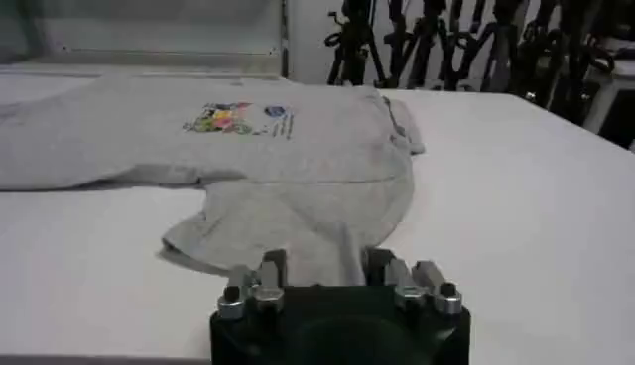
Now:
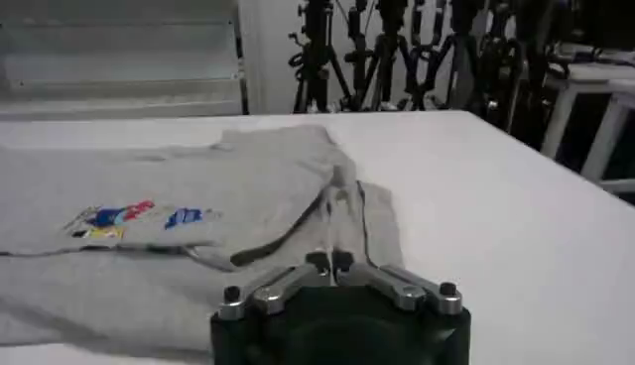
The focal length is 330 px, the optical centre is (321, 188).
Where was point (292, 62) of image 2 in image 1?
[327, 42]
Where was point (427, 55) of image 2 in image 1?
[464, 42]
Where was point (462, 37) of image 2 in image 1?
[503, 25]
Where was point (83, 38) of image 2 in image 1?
[125, 5]
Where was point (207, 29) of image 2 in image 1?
[246, 2]
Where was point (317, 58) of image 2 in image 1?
[357, 37]
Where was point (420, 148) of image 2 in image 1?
[473, 125]
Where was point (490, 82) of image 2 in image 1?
[527, 74]
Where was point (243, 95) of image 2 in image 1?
[284, 68]
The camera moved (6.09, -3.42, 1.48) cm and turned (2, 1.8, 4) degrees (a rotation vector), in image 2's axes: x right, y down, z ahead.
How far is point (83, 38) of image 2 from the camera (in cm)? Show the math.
Same point in image 1: (125, 5)
Lens distortion: small
Without the rotation = (125, 5) rotated by (-2, -1.8, -4) degrees = (102, 31)
Disparity in x = 102 - 83 = 19 px
Pixels from centre = 102 - 321 = -219 px
Depth = (focal length · move right - pixels from centre · move ahead) / disparity = (330 · 6.09 - (-219) · 1.48) / 19 = (2009.7 - (-324.12)) / 19 = 2333.82 / 19 = 122.8 cm
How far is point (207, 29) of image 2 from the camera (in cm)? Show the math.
Same point in image 1: (246, 2)
Lens distortion: small
Without the rotation = (246, 2) rotated by (-2, -1.8, -4) degrees = (224, 21)
Disparity in x = 224 - 207 = 17 px
Pixels from centre = 224 - 321 = -97 px
Depth = (focal length · move right - pixels from centre · move ahead) / disparity = (330 · 6.09 - (-97) · 1.48) / 17 = (2009.7 - (-143.56)) / 17 = 2153.26 / 17 = 126.7 cm
